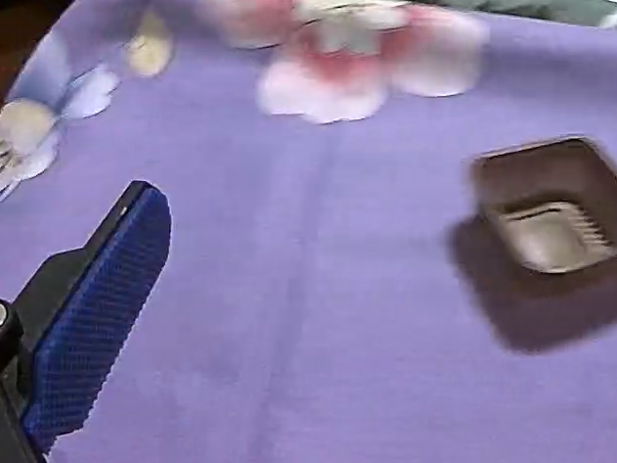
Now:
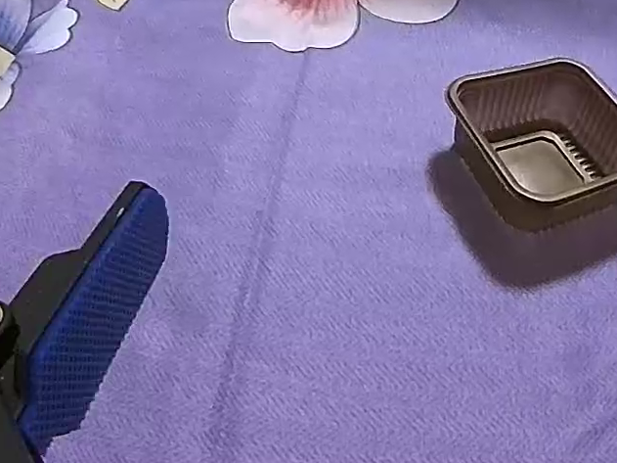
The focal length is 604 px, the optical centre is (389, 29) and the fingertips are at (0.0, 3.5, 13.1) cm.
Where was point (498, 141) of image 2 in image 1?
[514, 212]
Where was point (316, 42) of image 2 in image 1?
[344, 114]
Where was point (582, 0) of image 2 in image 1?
[597, 72]
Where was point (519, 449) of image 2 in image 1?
out of view
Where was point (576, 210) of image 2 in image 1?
[586, 278]
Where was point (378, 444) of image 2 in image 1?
out of view
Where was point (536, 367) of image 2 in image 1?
[542, 421]
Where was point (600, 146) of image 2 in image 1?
[611, 215]
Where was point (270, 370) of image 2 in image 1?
[298, 420]
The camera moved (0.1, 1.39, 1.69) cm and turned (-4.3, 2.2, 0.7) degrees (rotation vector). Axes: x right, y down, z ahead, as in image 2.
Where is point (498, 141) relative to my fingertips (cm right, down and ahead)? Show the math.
Same point in image 1: (514, 212)
Lens distortion: too large to triangulate
Depth by eye ≈ 24.6 cm
Right of the camera ≈ 4.6 cm
Down from the camera ≈ 4.7 cm
From the fingertips = (right, down, depth) - fingertips = (4.6, 4.7, 24.6) - (0.0, 3.5, 13.1) = (4.6, 1.2, 11.5) cm
Between the fingers? no
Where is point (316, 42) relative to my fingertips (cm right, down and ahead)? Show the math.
Same point in image 1: (344, 114)
Lens distortion: small
With the camera's turn undone = (344, 114) rotated by (4.3, -2.2, -0.7) degrees = (322, 69)
Disparity in y = 69 - 42 = 27 px
Pixels from centre = 69 - 29 = 40 px
Depth = (focal length · move down - pixels from centre · move ahead) / disparity = (604 · 1.39 - 40 · 1.69) / 27 = (839.56 - 67.6) / 27 = 771.96 / 27 = 28.6 cm
Right of the camera = (x - centre x) · depth / focal length = (316 - 389) · 28.6 / 604 = -3.5 cm
Down from the camera = (y - centre y) · depth / focal length = (42 - 29) · 28.6 / 604 = 0.6 cm
From the fingertips = (right, down, depth) - fingertips = (-3.5, 0.6, 28.6) - (0.0, 3.5, 13.1) = (-3.5, -2.9, 15.5) cm
Between the fingers? no
